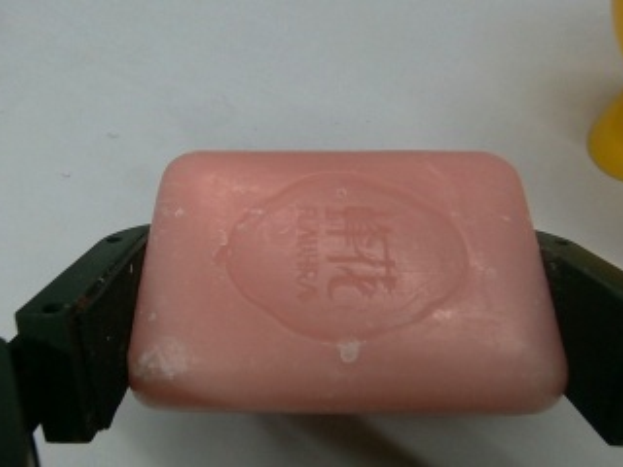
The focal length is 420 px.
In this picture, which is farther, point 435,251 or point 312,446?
point 312,446

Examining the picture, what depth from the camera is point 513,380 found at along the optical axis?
0.068 metres

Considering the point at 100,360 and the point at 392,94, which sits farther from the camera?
the point at 392,94

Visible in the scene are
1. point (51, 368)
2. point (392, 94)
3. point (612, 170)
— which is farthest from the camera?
point (392, 94)

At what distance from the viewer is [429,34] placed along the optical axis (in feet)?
0.578

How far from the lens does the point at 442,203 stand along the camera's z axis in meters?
0.080

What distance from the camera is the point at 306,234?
0.250 ft

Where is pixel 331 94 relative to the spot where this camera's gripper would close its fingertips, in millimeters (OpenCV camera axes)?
(3, -60, 50)

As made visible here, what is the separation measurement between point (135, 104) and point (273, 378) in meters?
0.139

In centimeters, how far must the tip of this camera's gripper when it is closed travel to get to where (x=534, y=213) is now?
7.0

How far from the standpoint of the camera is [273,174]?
0.082 meters

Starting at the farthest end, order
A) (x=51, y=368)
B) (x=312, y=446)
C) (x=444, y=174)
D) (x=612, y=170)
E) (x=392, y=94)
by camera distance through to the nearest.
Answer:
(x=392, y=94) > (x=612, y=170) > (x=312, y=446) > (x=444, y=174) > (x=51, y=368)

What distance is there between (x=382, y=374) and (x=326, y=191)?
1.33 inches

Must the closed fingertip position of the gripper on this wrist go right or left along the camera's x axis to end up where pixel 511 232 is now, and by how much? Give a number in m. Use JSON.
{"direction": "right", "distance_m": 0.032}

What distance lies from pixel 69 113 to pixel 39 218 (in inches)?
1.93

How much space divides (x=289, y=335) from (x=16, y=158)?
14.5 centimetres

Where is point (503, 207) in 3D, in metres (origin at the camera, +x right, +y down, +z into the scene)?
(0.036, -0.005, 0.081)

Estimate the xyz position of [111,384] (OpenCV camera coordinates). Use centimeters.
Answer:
(-3.4, 2.6, 7.1)

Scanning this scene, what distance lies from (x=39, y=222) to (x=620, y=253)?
0.184 metres

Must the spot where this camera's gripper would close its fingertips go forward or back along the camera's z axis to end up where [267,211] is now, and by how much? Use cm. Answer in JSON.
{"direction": "back", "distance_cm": 3.4}

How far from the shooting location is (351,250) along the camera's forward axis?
75 mm

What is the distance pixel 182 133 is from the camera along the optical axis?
0.157m

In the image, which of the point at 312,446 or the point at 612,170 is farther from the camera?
the point at 612,170

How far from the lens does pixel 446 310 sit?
71mm

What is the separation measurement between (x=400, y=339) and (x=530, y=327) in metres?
0.022

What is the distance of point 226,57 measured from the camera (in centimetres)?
17.6

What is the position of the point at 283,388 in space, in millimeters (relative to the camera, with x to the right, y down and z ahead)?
(-5, 24, 67)
